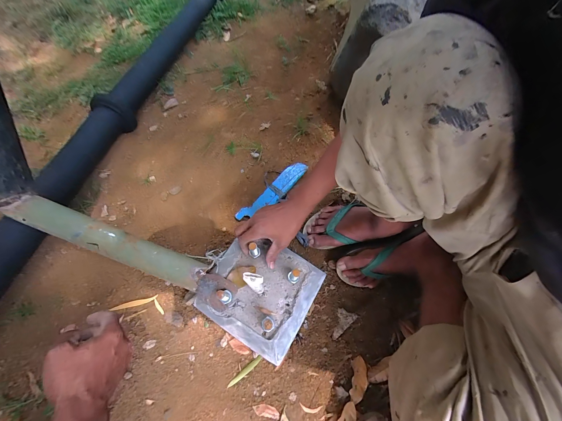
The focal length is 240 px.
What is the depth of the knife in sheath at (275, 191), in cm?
66.6
